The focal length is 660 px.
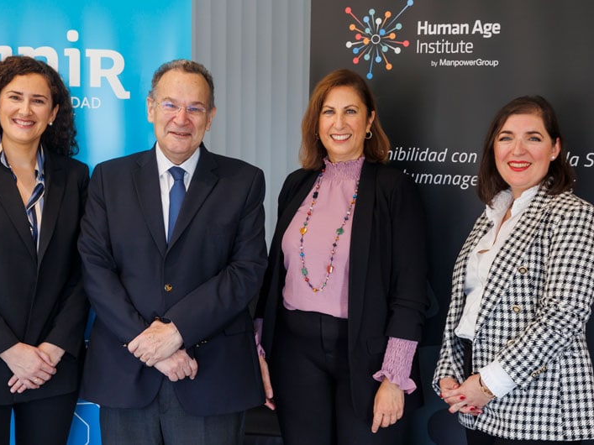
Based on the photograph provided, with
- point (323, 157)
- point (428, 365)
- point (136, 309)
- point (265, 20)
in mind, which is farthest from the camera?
point (265, 20)

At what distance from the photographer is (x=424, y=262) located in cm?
222

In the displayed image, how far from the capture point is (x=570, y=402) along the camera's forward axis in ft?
6.35

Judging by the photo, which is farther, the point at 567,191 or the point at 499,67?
the point at 499,67

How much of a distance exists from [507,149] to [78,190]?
4.75ft

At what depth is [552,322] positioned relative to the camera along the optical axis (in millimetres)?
1901

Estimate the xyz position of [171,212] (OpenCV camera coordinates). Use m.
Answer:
(-0.39, -0.03, 2.04)

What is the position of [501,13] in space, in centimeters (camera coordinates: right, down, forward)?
(86, -89, 282)

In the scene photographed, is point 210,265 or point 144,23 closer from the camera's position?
point 210,265

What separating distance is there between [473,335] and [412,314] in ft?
0.65

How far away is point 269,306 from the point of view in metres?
2.30

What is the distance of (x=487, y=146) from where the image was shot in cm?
228

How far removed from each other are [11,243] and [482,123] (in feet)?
6.40

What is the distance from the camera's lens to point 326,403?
2.21 metres

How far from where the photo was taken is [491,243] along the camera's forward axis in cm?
220

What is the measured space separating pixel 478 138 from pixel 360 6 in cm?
78

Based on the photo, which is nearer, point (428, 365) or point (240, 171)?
point (240, 171)

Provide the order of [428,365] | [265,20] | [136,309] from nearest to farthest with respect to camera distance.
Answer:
[136,309] < [428,365] < [265,20]

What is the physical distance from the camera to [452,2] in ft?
9.35

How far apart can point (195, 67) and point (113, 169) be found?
1.38 feet

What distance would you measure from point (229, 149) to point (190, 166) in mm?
1918

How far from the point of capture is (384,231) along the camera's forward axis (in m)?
2.23

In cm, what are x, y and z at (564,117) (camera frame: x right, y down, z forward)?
(111, -44, 277)
